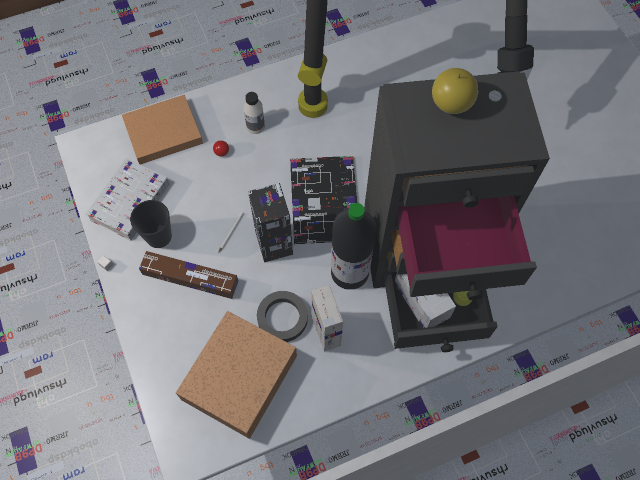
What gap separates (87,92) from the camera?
2724 millimetres

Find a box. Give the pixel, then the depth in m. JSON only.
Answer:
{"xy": [189, 274], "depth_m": 1.605}

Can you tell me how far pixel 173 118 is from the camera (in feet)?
5.87

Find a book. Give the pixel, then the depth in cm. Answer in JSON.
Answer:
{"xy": [320, 195], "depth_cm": 172.3}

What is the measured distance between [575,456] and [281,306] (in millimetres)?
1139

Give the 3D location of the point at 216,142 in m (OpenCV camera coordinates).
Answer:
(-0.252, -0.238, 1.754)

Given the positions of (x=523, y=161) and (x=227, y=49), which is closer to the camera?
(x=523, y=161)

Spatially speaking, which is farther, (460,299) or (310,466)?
(310,466)

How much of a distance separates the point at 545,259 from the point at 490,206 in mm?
378

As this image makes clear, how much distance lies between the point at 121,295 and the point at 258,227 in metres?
0.38

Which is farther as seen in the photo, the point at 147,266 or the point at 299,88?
the point at 299,88

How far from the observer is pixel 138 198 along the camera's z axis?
1690 mm

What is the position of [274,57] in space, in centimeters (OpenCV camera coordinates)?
(-17.7, -70.9, 279.6)

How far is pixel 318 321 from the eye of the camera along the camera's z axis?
1.50 m

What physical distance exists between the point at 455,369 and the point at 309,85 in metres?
0.74

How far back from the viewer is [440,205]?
1.36 meters

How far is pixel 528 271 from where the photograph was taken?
1237 mm

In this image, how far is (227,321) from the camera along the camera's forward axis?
1526 mm

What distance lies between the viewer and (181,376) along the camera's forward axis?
5.077ft
